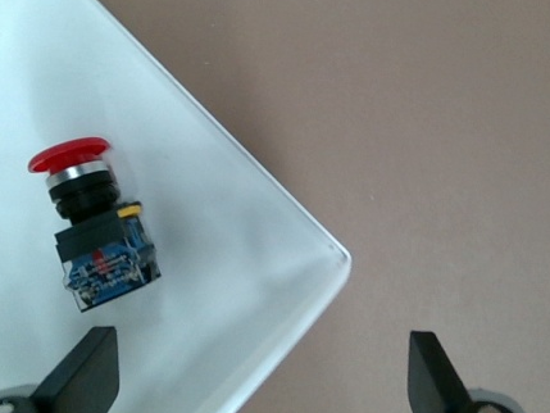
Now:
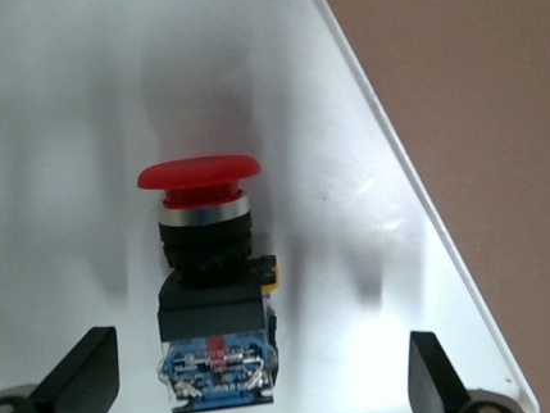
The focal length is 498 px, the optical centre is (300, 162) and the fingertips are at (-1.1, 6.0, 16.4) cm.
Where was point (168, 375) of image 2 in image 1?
[71, 284]
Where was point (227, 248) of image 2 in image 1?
[92, 192]
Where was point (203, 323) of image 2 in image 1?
[85, 243]
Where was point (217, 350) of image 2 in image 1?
[98, 259]
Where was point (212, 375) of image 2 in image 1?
[99, 277]
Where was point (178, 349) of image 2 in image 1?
[73, 265]
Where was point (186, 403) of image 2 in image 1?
[90, 303]
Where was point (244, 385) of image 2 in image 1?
[121, 279]
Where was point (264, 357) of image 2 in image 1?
[131, 256]
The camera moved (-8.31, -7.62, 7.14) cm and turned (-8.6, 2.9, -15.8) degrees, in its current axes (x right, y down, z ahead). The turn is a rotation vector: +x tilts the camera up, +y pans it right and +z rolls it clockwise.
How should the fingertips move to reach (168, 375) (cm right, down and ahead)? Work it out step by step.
Match in image 1: (71, 284)
Lens distortion: small
Corrected for the turn = (71, 284) rotated by (8.6, -2.9, 15.8) degrees = (29, 140)
Parallax in y = 140 - 375 = -235 px
Pixels from centre = 140 - 162 = -22 px
Depth = (focal length * move down - pixels from centre * move ahead) / parallax = (498 * (-7.62) - (-22) * 7.14) / (-235) = (-3794.76 - (-157.08)) / (-235) = -3637.68 / (-235) = 15.5 cm
Right of the camera = (x - centre x) * depth / focal length = (168 - 300) * 15.5 / 498 = -4.1 cm
Down from the camera = (y - centre y) * depth / focal length = (375 - 162) * 15.5 / 498 = 6.6 cm
Offset = (right, down, depth) - fingertips = (-4.1, 6.6, 15.5) - (-1.1, 6.0, 16.4) = (-3.0, 0.6, -0.9) cm
Between the fingers? maybe
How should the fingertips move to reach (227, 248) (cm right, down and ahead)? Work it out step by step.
Match in image 1: (92, 192)
Lens distortion: small
Corrected for the turn = (92, 192) rotated by (8.6, -2.9, 15.8) degrees = (70, 54)
Parallax in y = 54 - 248 = -194 px
Pixels from centre = 54 - 162 = -108 px
Depth = (focal length * move down - pixels from centre * move ahead) / parallax = (498 * (-7.62) - (-108) * 7.14) / (-194) = (-3794.76 - (-771.12)) / (-194) = -3023.64 / (-194) = 15.6 cm
Right of the camera = (x - centre x) * depth / focal length = (227 - 300) * 15.6 / 498 = -2.3 cm
Down from the camera = (y - centre y) * depth / focal length = (248 - 162) * 15.6 / 498 = 2.7 cm
Offset = (right, down, depth) - fingertips = (-2.3, 2.7, 15.6) - (-1.1, 6.0, 16.4) = (-1.2, -3.3, -0.8) cm
Between the fingers? no
